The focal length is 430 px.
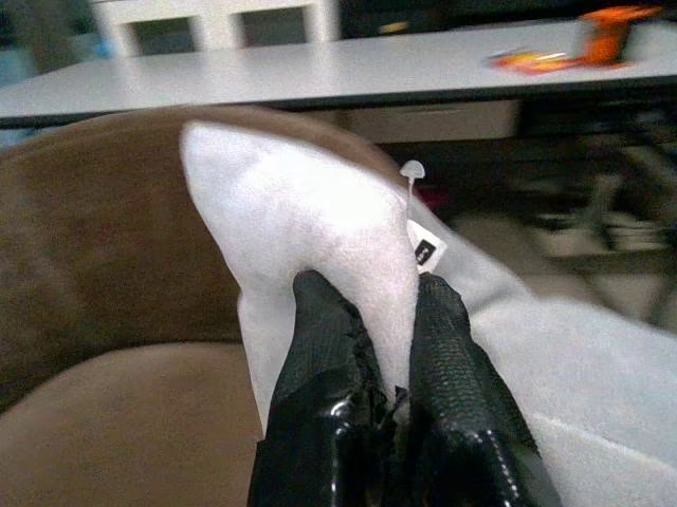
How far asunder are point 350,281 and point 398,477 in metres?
0.032

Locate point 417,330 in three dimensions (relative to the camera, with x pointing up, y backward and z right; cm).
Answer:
(-1.2, -6.7, 1.2)

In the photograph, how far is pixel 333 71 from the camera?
92.7 centimetres

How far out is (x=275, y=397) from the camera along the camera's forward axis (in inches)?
2.48

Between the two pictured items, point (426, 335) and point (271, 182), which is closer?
point (426, 335)

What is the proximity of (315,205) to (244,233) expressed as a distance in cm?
3.3

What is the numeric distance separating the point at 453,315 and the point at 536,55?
3.151ft

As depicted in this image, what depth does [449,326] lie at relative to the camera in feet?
0.213

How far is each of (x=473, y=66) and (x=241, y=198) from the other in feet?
2.900

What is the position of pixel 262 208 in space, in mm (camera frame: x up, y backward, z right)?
(11, -110, -19)

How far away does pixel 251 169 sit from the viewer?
12.0cm

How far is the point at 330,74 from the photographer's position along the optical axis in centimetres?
91.4

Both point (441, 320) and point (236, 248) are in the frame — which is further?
point (236, 248)

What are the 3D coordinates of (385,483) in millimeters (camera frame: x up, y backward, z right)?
(-33, -62, 7)

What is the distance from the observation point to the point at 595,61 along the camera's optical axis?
81.5 cm

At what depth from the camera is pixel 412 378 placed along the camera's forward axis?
0.204 ft

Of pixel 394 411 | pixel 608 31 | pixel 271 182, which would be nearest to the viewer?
pixel 394 411

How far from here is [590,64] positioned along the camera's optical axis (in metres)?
0.810

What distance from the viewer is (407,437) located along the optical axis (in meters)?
0.061

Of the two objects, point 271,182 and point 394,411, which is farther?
point 271,182

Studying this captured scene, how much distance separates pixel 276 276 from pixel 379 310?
0.046 m

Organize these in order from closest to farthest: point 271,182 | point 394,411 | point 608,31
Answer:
point 394,411, point 271,182, point 608,31
